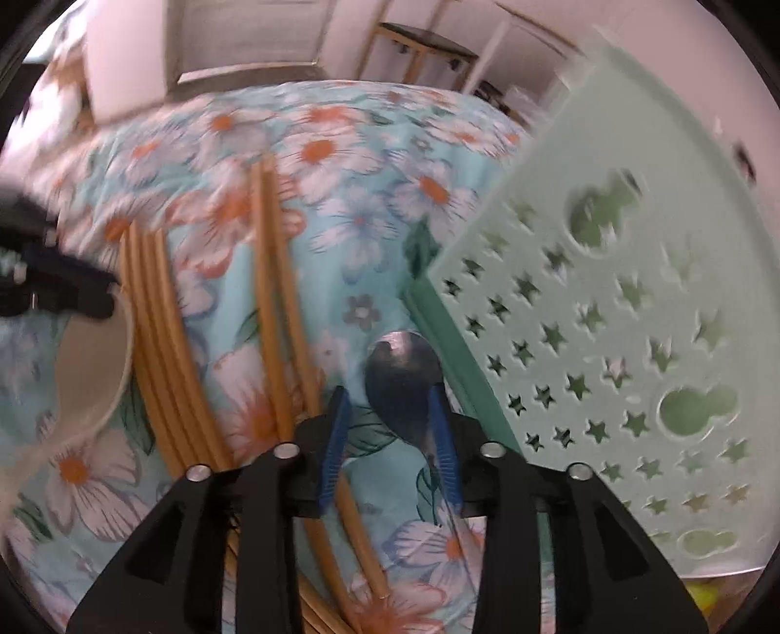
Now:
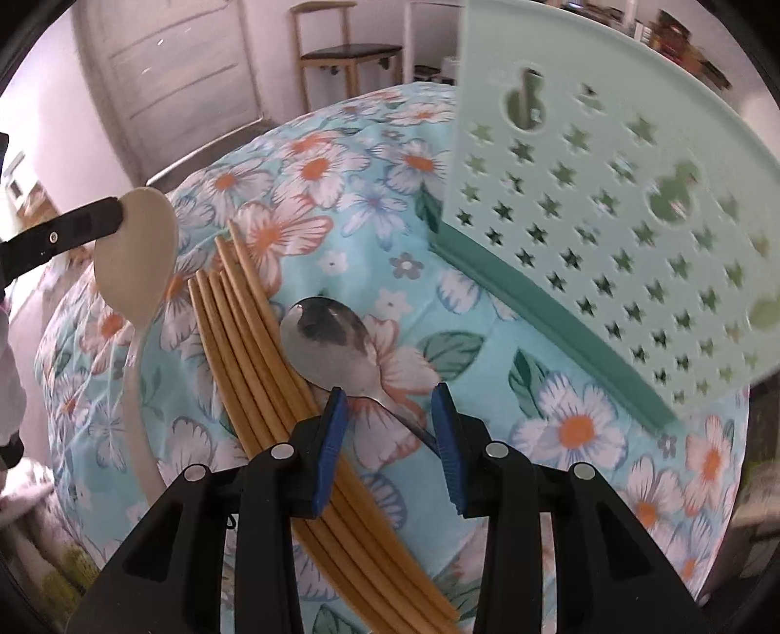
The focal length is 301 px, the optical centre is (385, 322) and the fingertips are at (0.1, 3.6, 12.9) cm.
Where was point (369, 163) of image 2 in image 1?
[378, 169]
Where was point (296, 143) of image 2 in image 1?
[317, 109]
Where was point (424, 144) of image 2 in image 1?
[449, 170]
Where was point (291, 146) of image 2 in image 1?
[310, 109]
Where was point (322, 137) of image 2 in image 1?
[347, 115]
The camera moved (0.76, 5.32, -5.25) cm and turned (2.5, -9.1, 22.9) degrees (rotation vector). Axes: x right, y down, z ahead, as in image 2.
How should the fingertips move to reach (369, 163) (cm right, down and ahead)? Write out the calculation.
Same point in image 1: (378, 169)
Lens distortion: too large to triangulate
Depth ≈ 20.4 cm
Right of the camera ≈ -1.2 cm
Down from the camera ≈ -12.0 cm
From the fingertips = (right, down, depth) - fingertips = (-1.2, -12.0, 20.4) - (0.1, 3.6, 12.9) = (-1.3, -15.6, 7.5) cm
Is that point where the fingertips would close? no
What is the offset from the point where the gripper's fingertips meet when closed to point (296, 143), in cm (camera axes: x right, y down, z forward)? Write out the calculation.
Same point in image 1: (317, 109)
Lens distortion: too large to triangulate
Depth ≈ 22.9 cm
Right of the camera ≈ -8.1 cm
Down from the camera ≈ -16.2 cm
From the fingertips = (right, down, depth) - fingertips = (-8.1, -16.2, 22.9) - (0.1, 3.6, 12.9) = (-8.2, -19.8, 10.0) cm
Is that point where the fingertips would close? no
